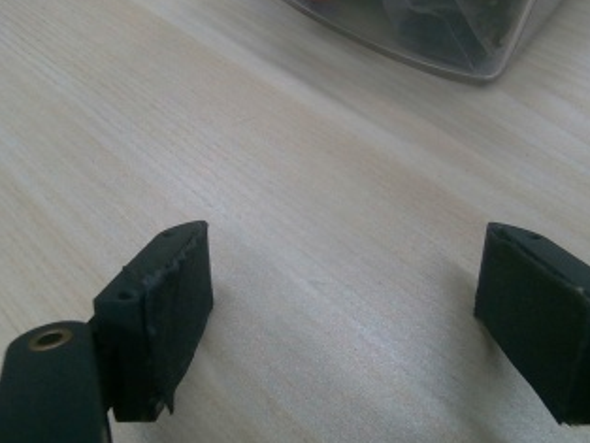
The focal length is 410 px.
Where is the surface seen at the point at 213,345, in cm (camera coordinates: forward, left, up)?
(10.0, 2.0, -3.0)

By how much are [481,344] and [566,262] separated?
0.122 ft

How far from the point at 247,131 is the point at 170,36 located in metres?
0.059

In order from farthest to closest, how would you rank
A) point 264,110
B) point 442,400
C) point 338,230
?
point 264,110
point 338,230
point 442,400

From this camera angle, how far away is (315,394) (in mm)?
94

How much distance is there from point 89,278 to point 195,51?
0.301 feet

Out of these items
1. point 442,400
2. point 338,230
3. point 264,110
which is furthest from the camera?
point 264,110

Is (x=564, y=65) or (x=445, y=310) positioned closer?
(x=445, y=310)

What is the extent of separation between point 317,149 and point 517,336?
3.07 inches

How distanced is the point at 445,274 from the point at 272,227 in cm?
4.9

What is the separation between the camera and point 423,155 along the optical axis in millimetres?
128

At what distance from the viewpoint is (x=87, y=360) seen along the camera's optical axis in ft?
0.181

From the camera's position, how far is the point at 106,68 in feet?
0.495

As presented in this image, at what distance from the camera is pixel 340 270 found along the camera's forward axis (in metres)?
0.109

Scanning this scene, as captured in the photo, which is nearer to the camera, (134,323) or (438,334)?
(134,323)

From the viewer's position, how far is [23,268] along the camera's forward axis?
112mm

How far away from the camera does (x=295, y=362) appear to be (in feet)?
0.321

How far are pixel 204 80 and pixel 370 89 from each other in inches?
2.32

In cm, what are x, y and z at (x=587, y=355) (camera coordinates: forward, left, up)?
(6.1, -4.5, -2.0)

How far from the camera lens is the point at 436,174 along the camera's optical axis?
0.406 feet

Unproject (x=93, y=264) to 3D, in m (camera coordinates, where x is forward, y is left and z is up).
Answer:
(0.112, 0.054, -0.012)

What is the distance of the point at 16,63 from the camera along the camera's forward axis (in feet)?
0.504

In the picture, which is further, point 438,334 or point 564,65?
point 564,65
